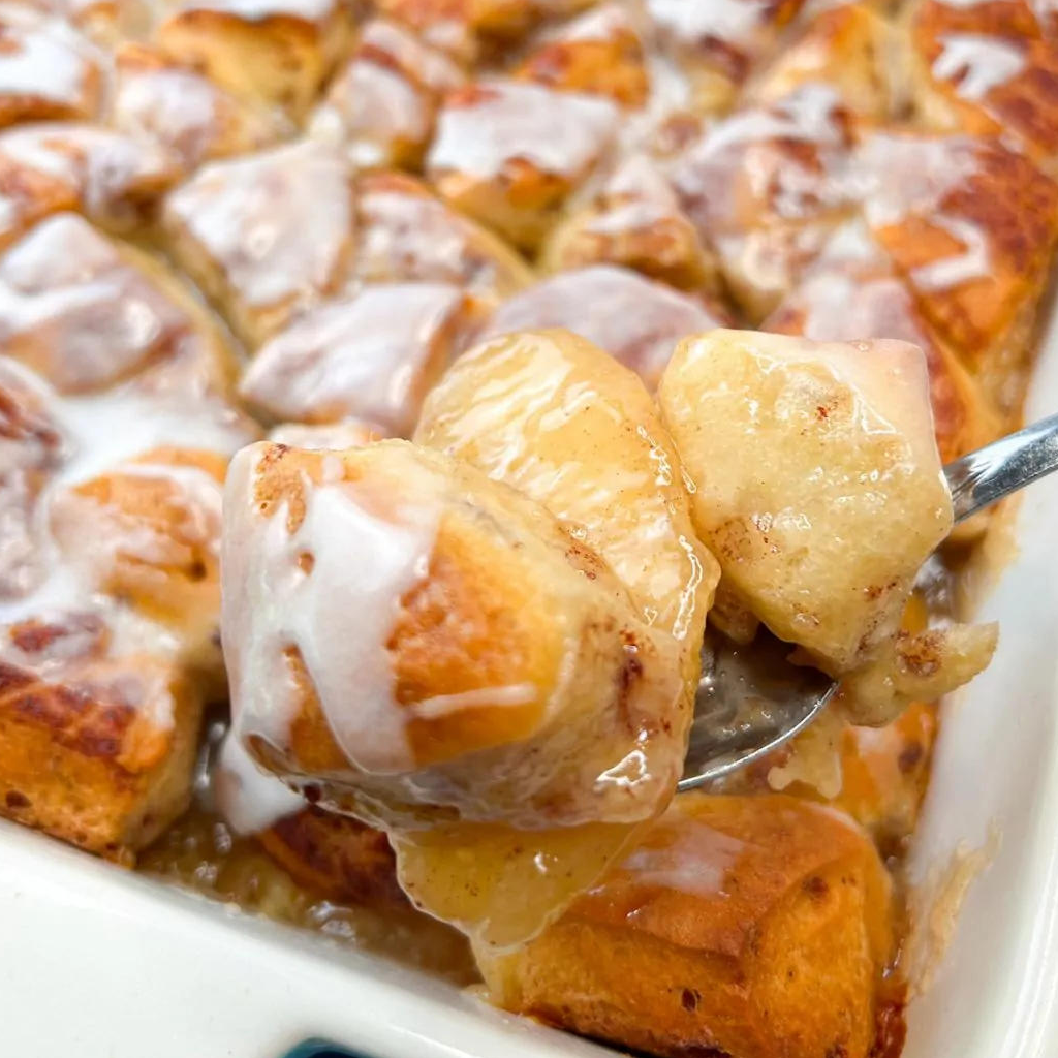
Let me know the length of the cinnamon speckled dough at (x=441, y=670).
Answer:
approximately 4.5 cm
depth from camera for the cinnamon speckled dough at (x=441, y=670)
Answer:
approximately 17.9 cm
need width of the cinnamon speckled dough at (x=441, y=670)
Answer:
approximately 3.1 cm
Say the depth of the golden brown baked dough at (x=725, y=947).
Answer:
approximately 20.7 cm
